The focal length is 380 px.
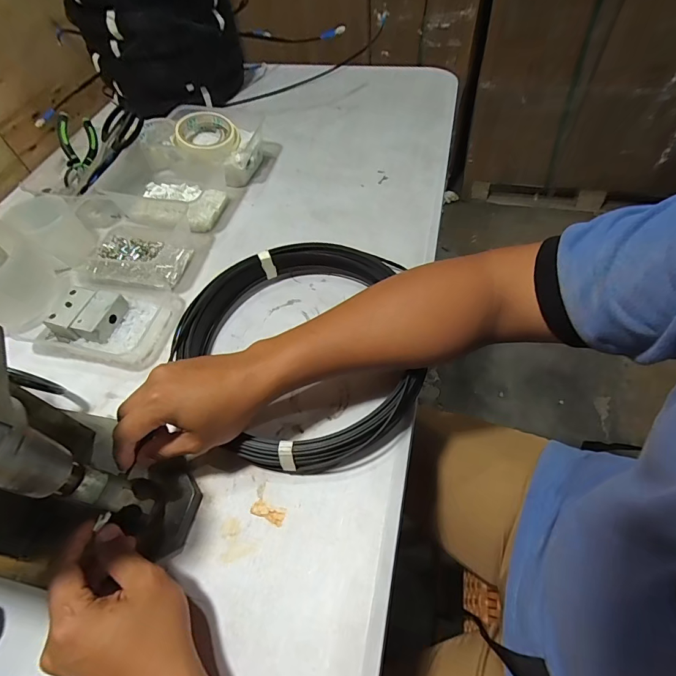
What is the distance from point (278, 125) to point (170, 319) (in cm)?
46.0

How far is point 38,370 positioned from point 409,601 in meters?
0.853

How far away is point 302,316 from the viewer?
0.495 m

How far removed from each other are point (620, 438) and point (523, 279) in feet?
3.423

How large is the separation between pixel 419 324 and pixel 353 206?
1.113 feet

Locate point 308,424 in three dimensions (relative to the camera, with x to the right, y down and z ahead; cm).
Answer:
(-3.2, 9.2, 40.9)

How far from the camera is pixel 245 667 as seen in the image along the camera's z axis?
0.981 ft

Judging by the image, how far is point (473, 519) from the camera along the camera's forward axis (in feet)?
1.568

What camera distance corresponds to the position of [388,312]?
348mm

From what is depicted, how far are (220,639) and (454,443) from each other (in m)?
0.343

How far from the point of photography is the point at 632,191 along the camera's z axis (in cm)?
138.9

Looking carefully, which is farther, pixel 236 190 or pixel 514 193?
pixel 514 193

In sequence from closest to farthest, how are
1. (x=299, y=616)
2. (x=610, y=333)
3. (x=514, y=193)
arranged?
1. (x=610, y=333)
2. (x=299, y=616)
3. (x=514, y=193)

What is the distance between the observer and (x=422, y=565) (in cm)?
90.0

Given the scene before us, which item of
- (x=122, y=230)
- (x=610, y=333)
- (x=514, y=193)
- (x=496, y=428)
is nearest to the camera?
(x=610, y=333)

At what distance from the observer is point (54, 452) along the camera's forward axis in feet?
0.838

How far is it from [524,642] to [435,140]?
69.9cm

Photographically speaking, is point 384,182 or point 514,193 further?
point 514,193

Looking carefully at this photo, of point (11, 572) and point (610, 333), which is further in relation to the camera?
point (11, 572)

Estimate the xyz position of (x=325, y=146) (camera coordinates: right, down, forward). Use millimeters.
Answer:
(-23, -355, 711)

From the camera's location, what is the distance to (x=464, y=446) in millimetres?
512

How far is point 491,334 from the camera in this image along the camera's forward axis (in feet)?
1.158

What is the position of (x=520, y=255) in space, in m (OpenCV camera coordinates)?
(0.159, -0.072, 0.335)
